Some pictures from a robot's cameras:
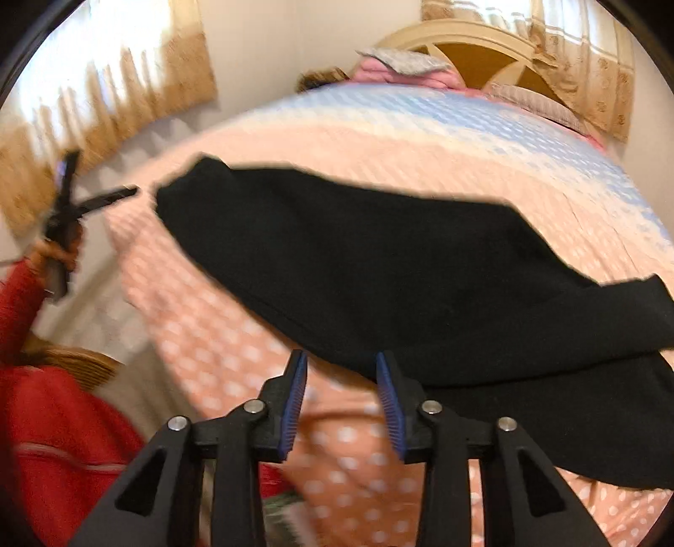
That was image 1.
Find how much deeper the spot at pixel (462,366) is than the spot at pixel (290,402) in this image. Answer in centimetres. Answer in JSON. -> {"estimate_cm": 4.8}
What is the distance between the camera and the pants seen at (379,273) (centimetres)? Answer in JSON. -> {"estimate_cm": 17.4}
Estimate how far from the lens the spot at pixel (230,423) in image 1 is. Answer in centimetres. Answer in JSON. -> {"estimate_cm": 6.5}
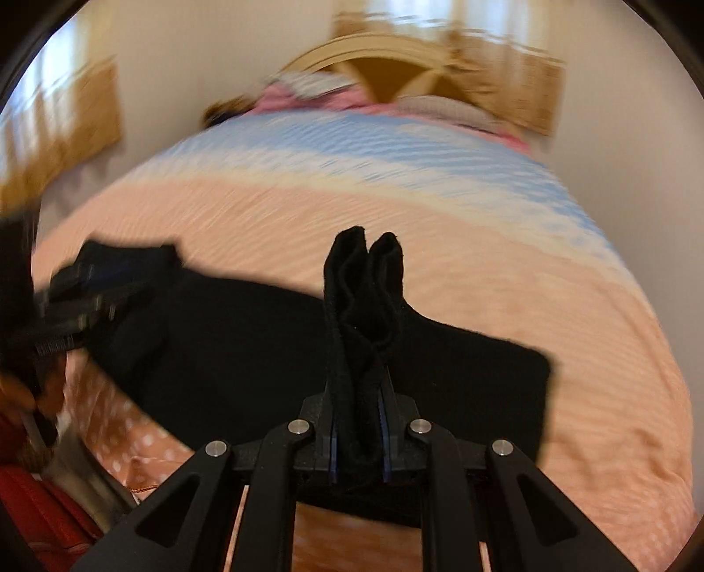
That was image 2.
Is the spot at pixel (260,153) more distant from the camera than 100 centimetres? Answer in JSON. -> {"estimate": false}
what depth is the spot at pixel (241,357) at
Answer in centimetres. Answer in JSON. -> {"estimate_cm": 18.2}
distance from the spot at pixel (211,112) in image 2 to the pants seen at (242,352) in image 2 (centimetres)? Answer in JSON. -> {"estimate_cm": 196.2}
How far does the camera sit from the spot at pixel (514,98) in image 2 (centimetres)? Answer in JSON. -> {"estimate_cm": 108.8}
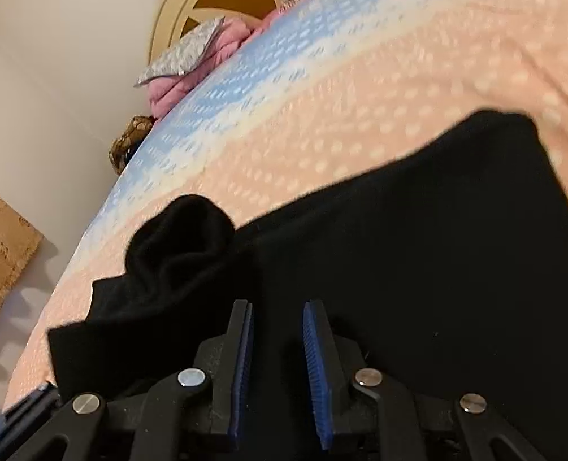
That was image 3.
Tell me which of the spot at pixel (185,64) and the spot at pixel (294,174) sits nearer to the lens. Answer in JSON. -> {"estimate": "spot at pixel (294,174)"}
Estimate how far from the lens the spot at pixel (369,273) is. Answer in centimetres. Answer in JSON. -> {"estimate_cm": 11.2}
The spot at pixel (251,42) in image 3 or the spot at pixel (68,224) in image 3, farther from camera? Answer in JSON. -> {"estimate": "spot at pixel (68,224) in image 3"}
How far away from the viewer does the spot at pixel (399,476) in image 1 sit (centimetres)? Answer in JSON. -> {"estimate_cm": 10.7}
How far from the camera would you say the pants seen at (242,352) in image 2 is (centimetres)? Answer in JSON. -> {"estimate_cm": 18.5}
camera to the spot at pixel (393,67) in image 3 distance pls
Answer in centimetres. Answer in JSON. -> {"estimate_cm": 25.5}
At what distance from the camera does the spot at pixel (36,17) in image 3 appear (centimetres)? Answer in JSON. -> {"estimate_cm": 150.6}
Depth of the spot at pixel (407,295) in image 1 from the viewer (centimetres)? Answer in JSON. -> {"estimate_cm": 16.2}
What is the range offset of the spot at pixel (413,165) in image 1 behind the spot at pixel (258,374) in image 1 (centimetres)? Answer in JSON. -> {"estimate_cm": 14.0}
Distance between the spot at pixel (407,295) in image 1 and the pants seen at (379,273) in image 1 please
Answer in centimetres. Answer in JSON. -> {"estimate_cm": 2.5}
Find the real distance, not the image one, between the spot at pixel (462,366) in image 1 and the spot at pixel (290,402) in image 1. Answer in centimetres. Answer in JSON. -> {"estimate_cm": 9.7}
